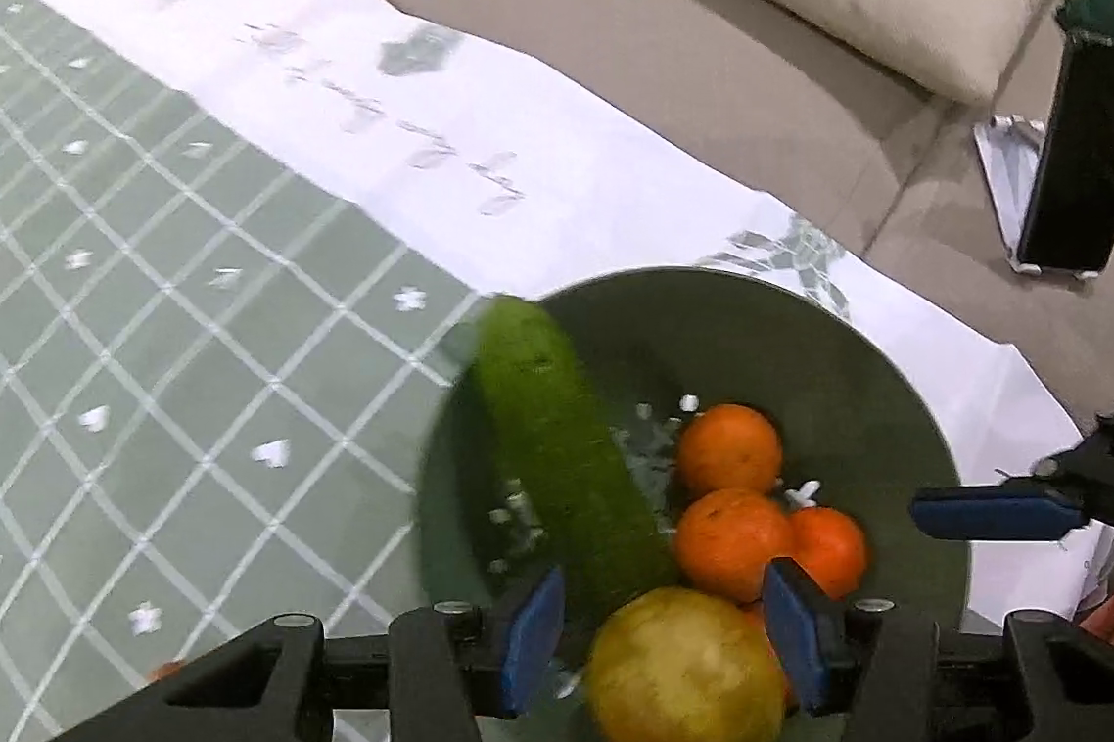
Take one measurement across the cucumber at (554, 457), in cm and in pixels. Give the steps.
True span ≈ 3.4 cm
Edges: (515, 476), (609, 432)
Apparent span = √((609 − 515)² + (476 − 432)²) = 104 px
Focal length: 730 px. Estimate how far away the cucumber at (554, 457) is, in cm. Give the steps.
Distance from the camera = focal length × true span ÷ apparent span = 730 × 3.4 ÷ 104 = 23.9 cm
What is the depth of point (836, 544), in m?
0.281
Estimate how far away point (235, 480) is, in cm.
28.4
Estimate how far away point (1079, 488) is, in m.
0.173
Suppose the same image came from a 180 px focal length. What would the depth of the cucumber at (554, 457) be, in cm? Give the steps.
Distance from the camera = focal length × true span ÷ apparent span = 180 × 3.4 ÷ 104 = 5.9 cm
